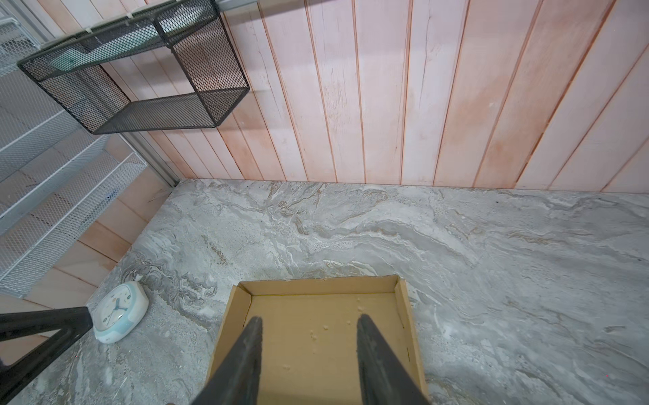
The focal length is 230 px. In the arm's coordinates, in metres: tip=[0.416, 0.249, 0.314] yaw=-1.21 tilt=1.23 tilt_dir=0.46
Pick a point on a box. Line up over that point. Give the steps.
Box: pixel (309, 311)
Spot straight below the gripper: (365, 393)
Offset right in the image ≈ -0.076 m
Offset up in the image ≈ 0.105 m
Image right, in the arm's axes = (cos(yaw), sin(yaw)) = (cos(-1.21), sin(-1.21)) = (0.353, -0.936)
Image up, in the arm's axes = (-sin(yaw), cos(yaw)) = (0.936, 0.353)
Move = offset right × image right + offset up × image up = -0.076 × (0.353, -0.936) + 0.105 × (0.936, 0.353) = (0.071, 0.108) m
New position = tip + move = (0.416, 0.249) + (0.071, 0.108) = (0.487, 0.357) m
Length of the move = √(0.071² + 0.108²) = 0.129 m
Lined up before moving (within 0.02 m)? 0.129 ≥ 0.02, so no
